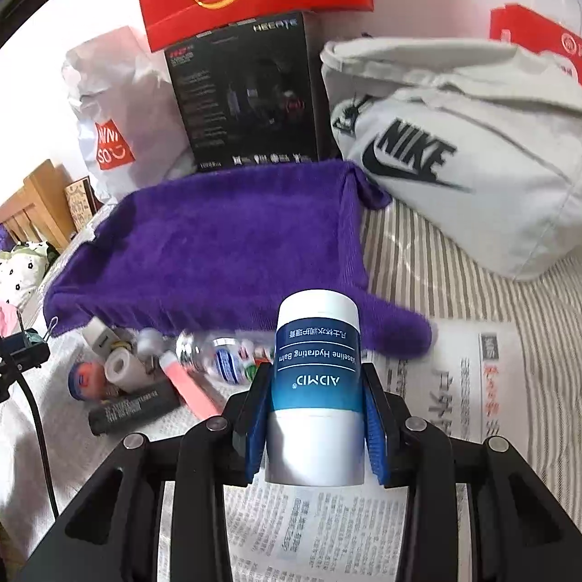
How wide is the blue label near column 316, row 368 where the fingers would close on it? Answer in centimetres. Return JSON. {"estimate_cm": 3.1}
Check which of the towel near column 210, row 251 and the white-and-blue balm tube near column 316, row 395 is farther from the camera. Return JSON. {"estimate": "towel"}
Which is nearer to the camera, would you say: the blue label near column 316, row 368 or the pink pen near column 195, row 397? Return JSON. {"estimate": "blue label"}
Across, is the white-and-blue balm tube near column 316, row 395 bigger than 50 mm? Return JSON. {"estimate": false}
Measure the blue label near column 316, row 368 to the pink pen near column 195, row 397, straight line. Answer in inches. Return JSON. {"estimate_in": 4.7}
